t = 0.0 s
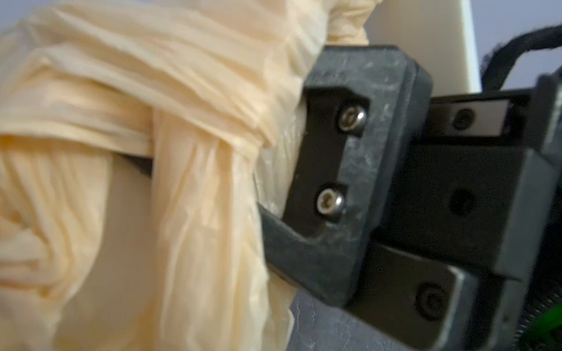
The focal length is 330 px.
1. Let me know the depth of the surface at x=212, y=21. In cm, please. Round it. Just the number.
7
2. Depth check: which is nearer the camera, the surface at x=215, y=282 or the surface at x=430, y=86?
surface at x=215, y=282
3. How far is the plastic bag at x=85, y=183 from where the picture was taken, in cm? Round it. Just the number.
7
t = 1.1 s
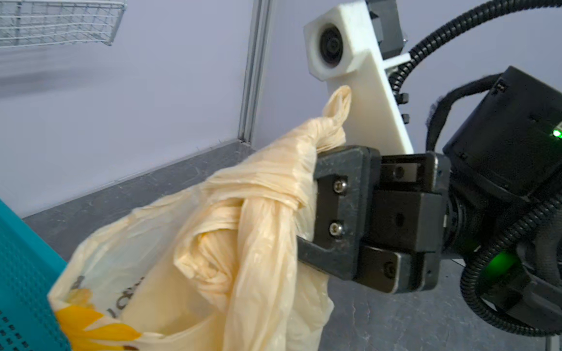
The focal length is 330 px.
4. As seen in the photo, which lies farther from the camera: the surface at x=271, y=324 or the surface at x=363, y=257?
surface at x=363, y=257
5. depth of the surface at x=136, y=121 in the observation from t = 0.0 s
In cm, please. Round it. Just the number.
7
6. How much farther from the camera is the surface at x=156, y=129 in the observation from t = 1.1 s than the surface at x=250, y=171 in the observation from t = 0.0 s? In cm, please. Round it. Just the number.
61
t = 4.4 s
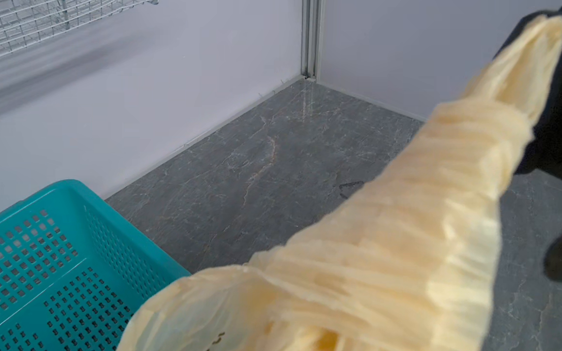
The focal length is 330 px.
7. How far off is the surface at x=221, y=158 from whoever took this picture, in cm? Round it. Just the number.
60
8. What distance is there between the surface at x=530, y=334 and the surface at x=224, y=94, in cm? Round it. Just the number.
60
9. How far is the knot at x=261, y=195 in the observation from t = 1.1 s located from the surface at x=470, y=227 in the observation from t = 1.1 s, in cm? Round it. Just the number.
16
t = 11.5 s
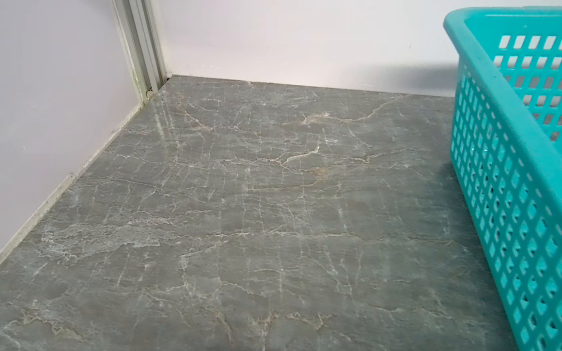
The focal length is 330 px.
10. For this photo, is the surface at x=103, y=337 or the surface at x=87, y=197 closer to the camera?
surface at x=103, y=337
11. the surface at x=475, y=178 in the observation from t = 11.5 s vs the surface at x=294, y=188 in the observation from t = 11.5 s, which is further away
surface at x=294, y=188 in the observation from t = 11.5 s
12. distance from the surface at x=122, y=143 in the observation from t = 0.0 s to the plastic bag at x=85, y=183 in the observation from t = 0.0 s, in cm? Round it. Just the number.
1
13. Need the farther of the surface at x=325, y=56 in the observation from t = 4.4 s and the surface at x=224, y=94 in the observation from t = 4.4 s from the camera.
surface at x=325, y=56 in the observation from t = 4.4 s
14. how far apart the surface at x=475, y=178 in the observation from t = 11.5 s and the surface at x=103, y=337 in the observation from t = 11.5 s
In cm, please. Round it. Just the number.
27
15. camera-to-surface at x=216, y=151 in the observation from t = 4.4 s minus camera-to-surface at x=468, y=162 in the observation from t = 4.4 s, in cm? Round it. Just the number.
53
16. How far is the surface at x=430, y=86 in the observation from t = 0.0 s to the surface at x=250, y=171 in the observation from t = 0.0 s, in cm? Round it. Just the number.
6
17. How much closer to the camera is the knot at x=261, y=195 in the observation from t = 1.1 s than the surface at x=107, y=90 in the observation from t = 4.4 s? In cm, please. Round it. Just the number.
37
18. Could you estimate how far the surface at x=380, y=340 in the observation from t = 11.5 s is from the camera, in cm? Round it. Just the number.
19
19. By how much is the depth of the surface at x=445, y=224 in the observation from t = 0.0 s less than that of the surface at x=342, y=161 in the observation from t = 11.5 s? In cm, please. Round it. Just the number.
23
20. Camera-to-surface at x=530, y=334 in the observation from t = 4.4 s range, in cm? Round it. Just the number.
37
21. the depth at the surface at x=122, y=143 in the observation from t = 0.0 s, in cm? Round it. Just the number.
7
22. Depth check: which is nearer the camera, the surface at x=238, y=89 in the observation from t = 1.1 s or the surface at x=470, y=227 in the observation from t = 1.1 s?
surface at x=470, y=227 in the observation from t = 1.1 s
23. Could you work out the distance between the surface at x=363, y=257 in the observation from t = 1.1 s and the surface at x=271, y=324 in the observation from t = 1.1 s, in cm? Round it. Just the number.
7
